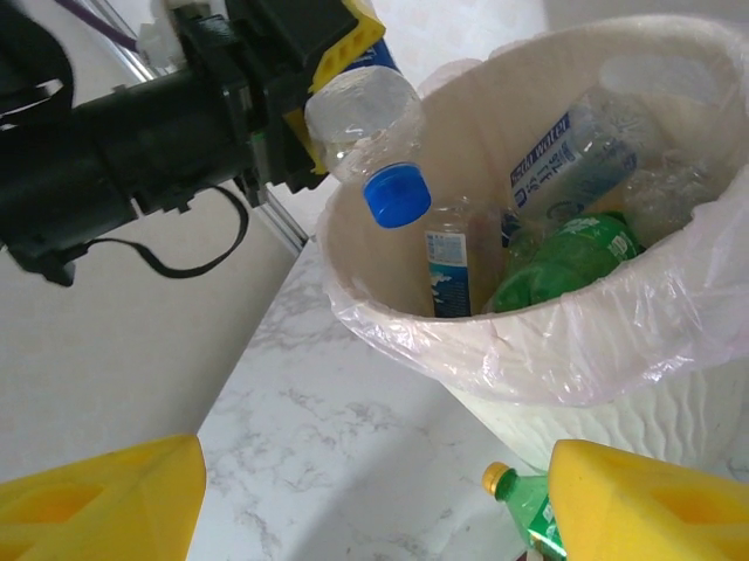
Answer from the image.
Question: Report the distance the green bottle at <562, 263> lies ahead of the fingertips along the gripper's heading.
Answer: Something like 190 millimeters.

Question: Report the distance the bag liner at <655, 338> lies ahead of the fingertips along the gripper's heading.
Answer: Something like 90 millimeters.

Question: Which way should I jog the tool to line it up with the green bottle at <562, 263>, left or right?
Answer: Right for the green bottle at <562, 263>.

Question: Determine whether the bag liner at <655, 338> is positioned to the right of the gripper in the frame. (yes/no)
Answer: yes

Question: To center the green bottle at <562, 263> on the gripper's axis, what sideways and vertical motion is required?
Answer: You'd move 111 millimeters right and 33 millimeters down.

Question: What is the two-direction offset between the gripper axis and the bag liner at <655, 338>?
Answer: Move 112 millimeters right and 25 millimeters down.

